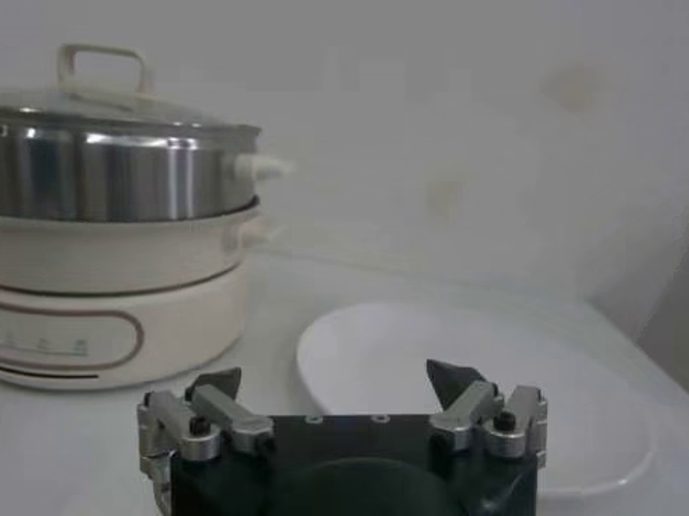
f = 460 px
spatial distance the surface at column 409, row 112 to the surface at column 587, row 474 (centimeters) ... 55
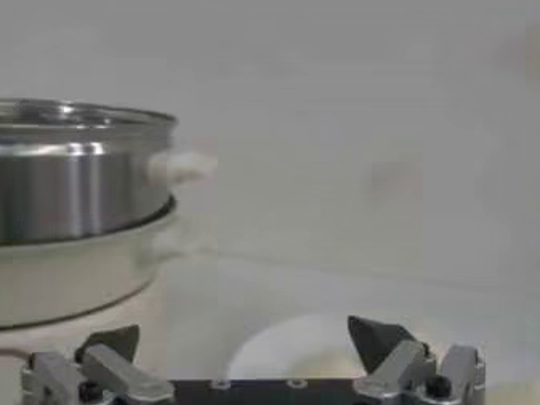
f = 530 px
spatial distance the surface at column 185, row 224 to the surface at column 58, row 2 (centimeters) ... 36
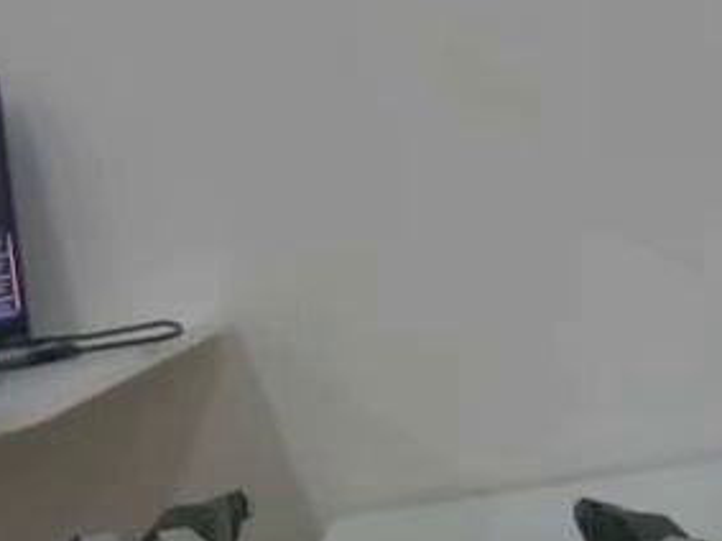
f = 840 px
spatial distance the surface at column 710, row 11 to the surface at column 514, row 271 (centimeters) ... 27
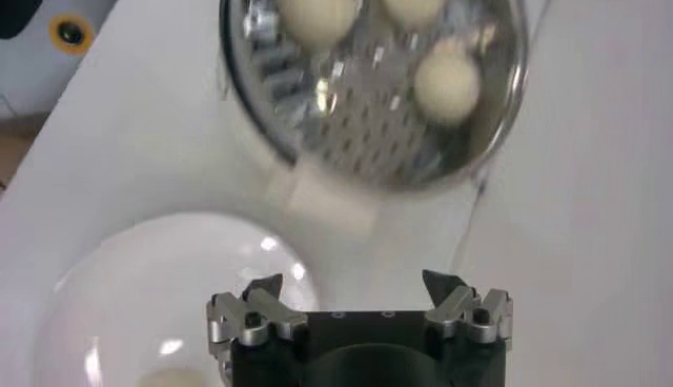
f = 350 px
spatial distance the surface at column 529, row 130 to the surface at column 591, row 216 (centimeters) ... 17
